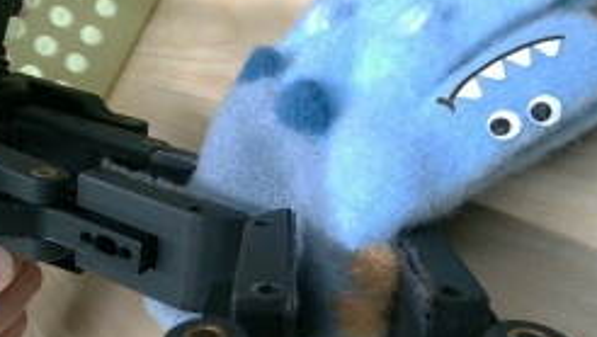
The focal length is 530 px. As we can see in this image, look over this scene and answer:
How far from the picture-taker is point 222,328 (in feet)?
0.21

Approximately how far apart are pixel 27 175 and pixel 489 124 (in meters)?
0.09

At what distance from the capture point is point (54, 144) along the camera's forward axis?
15.6 cm

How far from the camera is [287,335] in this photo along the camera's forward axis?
0.07 m

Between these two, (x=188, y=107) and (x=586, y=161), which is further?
(x=188, y=107)

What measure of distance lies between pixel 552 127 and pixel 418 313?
0.04 m

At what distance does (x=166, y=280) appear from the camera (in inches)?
4.39

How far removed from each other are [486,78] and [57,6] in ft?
0.70

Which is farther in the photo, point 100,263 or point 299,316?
point 100,263

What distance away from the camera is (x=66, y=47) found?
24.8cm

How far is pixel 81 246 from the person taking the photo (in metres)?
0.11

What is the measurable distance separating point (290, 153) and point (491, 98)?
0.04m

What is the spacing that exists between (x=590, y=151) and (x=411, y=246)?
0.173 ft

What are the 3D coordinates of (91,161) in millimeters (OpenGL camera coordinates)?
(-62, 2, -155)

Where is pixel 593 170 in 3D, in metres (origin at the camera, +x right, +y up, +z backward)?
(0.060, -0.001, -0.110)

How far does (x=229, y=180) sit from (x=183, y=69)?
136mm

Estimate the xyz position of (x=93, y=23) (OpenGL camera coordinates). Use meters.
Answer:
(-0.097, 0.068, -0.253)

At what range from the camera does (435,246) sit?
85 millimetres

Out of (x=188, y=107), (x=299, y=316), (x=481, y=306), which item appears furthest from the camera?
(x=188, y=107)

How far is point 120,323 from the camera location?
19.4 cm

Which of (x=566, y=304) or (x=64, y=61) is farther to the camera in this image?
(x=64, y=61)

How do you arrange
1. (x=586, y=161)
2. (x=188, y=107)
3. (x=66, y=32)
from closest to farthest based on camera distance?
1. (x=586, y=161)
2. (x=188, y=107)
3. (x=66, y=32)

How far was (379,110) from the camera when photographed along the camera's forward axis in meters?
0.10
